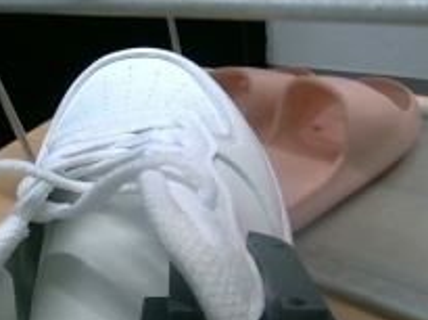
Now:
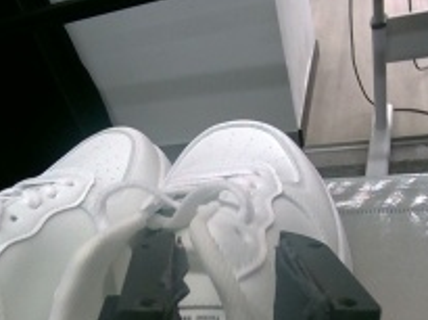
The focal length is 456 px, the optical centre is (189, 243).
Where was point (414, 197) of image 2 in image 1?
out of view
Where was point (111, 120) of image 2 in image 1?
[267, 29]
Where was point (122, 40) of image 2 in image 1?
out of view
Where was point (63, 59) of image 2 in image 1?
out of view
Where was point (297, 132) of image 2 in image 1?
out of view
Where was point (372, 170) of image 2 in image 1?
out of view
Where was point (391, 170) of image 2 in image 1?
out of view
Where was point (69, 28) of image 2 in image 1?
out of view
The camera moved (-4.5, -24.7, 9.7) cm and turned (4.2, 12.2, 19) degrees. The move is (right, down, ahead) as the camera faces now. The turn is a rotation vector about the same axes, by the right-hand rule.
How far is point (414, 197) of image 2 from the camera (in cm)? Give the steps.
Same point in image 1: out of view, so can't triangulate
Depth by eye ≈ 25.7 cm
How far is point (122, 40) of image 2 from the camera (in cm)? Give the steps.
Same point in image 1: out of view, so can't triangulate
Depth by eye ≈ 160.1 cm
